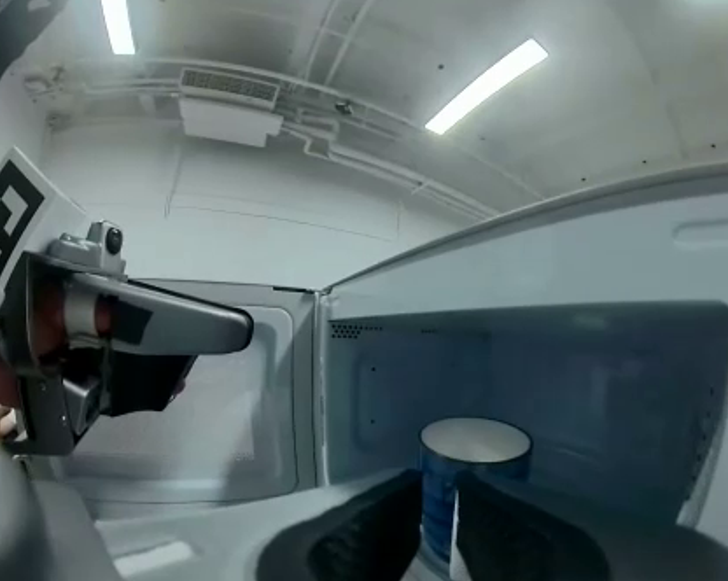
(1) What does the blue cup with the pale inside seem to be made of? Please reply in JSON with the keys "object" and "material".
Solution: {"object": "blue cup", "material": "ceramic or enamelled metal"}
(2) Between the surface at (457, 209) and the surface at (496, 102), which is further from where the shot was taken?
Solution: The more distant is the surface at (457, 209).
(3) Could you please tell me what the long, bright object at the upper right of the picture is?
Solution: It is a ceiling light.
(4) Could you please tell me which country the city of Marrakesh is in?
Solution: Marrakesh is in Morocco.
(5) Checking: how far is the open door @ (216, 420) from my camera right now?
Solution: 0.25 m, roughly.
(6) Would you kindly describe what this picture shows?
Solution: A gripper with dark fingers reaches towards a blue cup inside an open microwave, with another gripper-like device on the left and a white room with ceiling lights behind.
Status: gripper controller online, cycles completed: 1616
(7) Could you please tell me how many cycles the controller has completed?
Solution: The controller has completed 1616 cycles.
